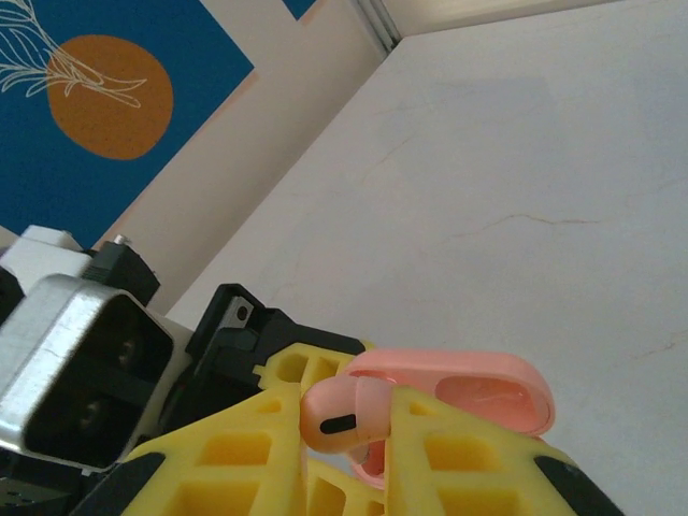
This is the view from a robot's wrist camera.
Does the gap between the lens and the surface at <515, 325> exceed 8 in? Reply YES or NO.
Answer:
YES.
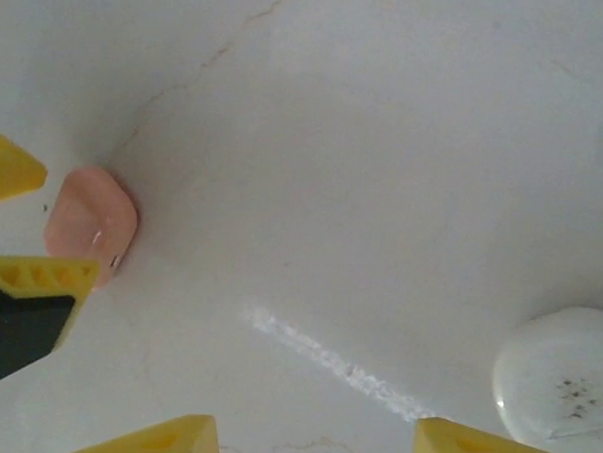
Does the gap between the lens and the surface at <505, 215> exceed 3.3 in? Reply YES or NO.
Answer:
YES.
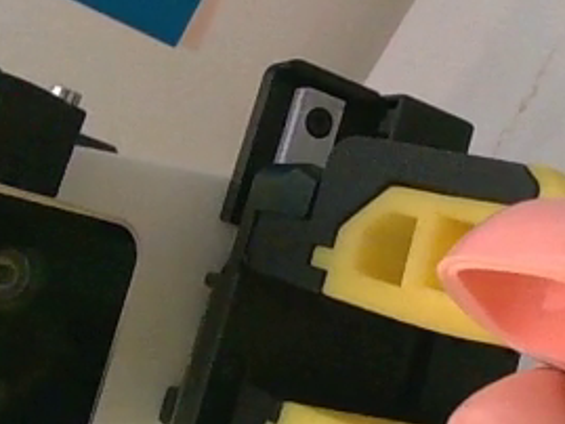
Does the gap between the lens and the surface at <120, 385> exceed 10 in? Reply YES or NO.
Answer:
NO.
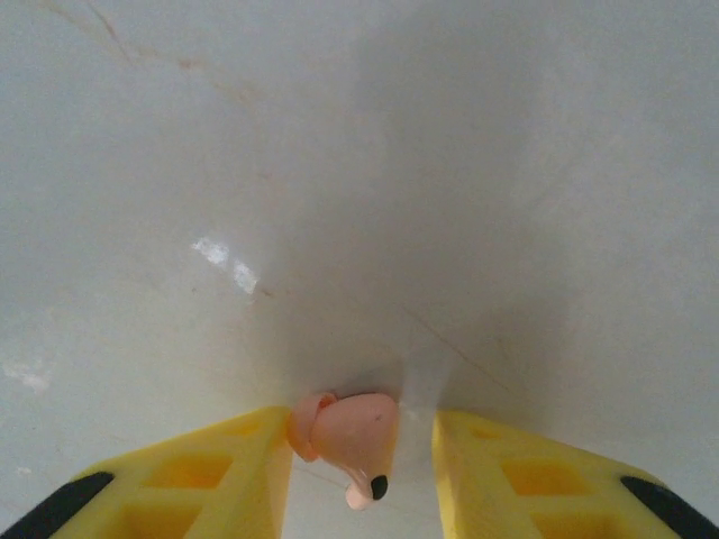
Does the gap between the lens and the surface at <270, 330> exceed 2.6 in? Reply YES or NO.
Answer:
YES.
